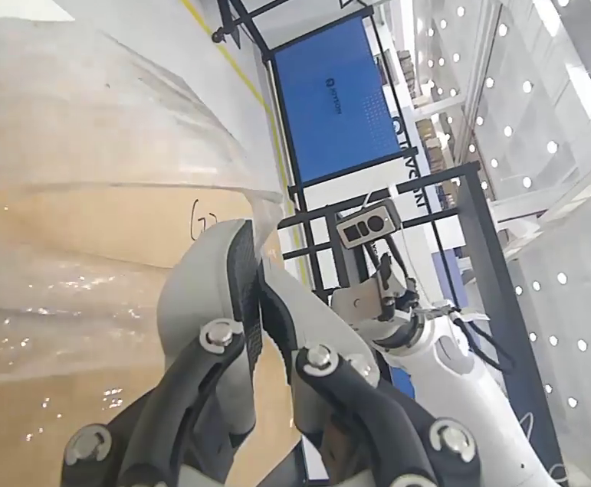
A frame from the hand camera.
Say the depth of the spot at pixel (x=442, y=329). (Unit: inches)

16.6 in

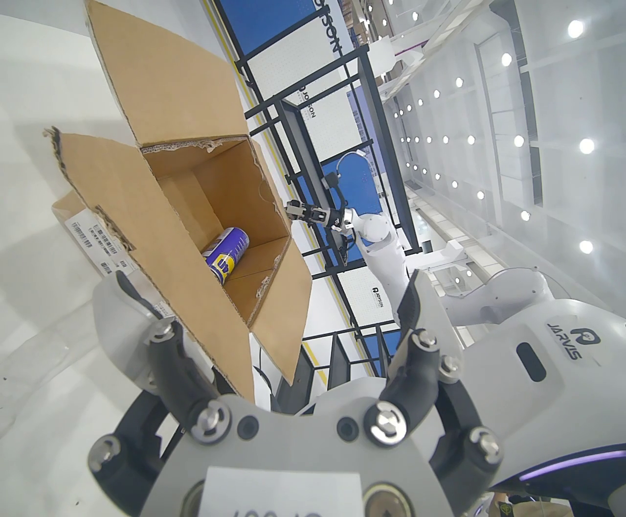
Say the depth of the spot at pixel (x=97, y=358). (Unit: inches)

10.4 in

